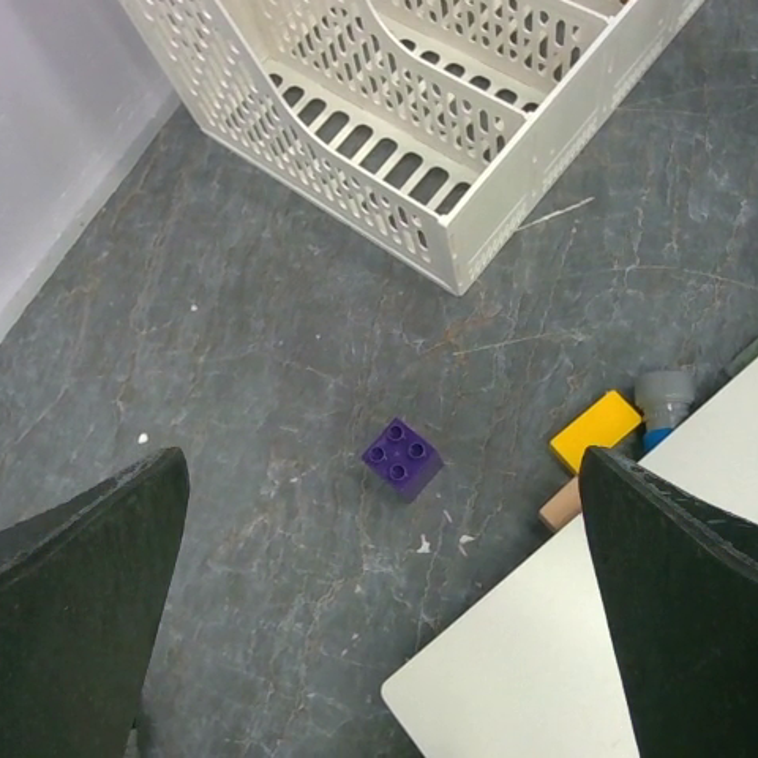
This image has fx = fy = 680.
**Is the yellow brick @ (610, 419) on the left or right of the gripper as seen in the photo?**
right

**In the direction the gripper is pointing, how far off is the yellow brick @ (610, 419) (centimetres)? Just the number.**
15.3

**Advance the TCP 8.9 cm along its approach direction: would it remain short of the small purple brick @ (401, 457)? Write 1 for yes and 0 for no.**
1

